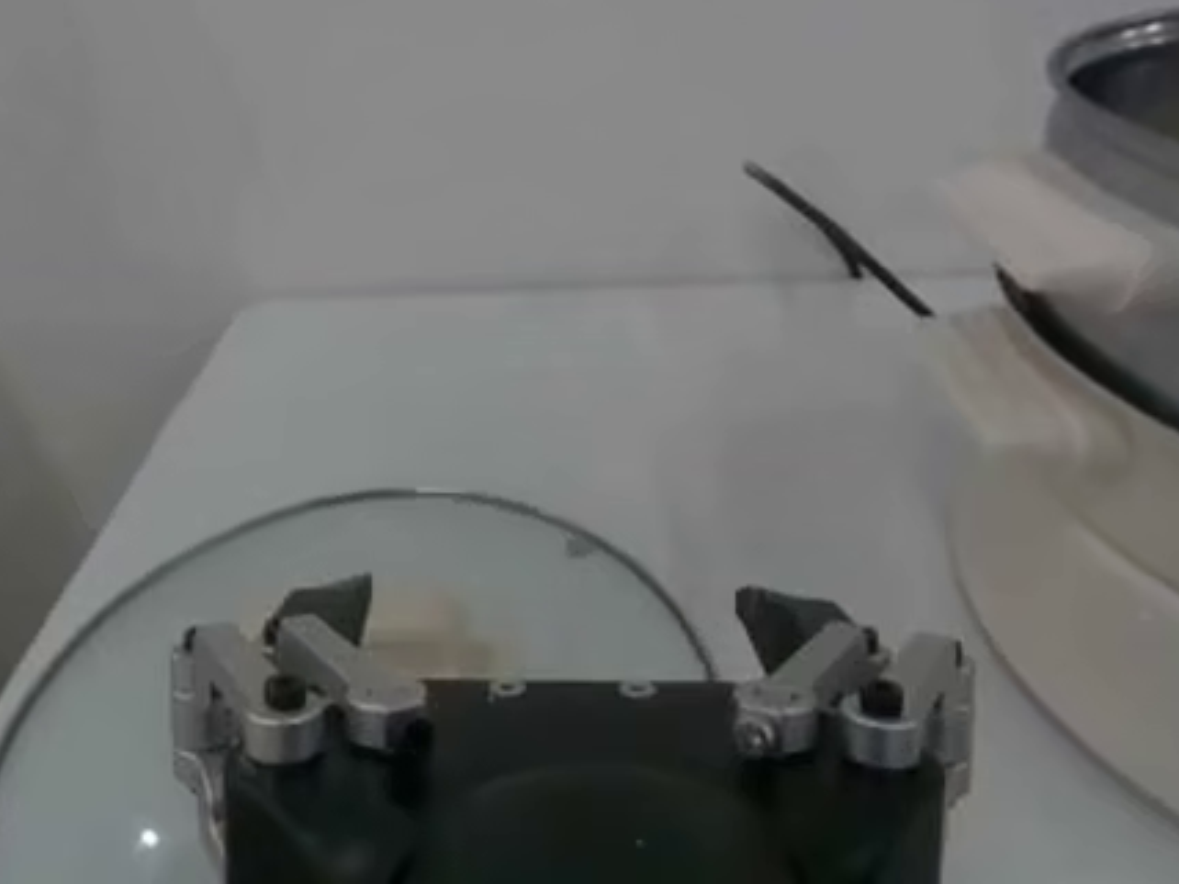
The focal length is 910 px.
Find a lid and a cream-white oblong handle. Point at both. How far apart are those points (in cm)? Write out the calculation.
Lid: pixel (84, 808), depth ≈ 33.1 cm
Cream-white oblong handle: pixel (1089, 251), depth ≈ 25.3 cm
Offset in the image plane ≈ 37.4 cm
Depth offset = 33.1 − 25.3 = 7.8 cm
Straight-line distance = √(offset in the image plane² + depth offset²) = √(37.4² + 7.8²) = 38.2 cm
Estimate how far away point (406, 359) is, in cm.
59.6
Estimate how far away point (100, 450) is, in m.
0.750
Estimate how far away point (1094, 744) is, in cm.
32.6
